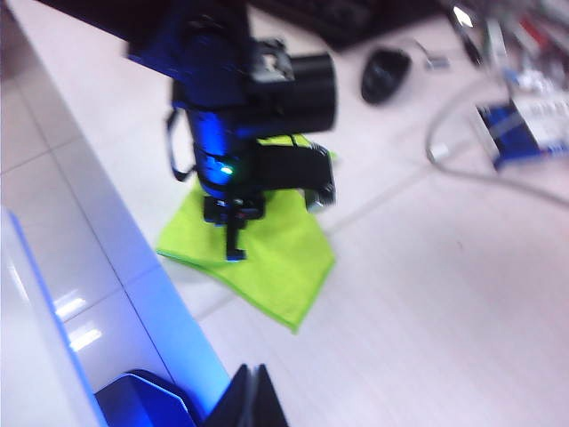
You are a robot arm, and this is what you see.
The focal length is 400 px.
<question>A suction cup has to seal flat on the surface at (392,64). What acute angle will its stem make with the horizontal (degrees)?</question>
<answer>83 deg</answer>
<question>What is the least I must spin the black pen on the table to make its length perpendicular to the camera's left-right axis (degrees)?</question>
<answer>12 deg</answer>
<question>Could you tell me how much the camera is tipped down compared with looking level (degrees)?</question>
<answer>62 deg</answer>
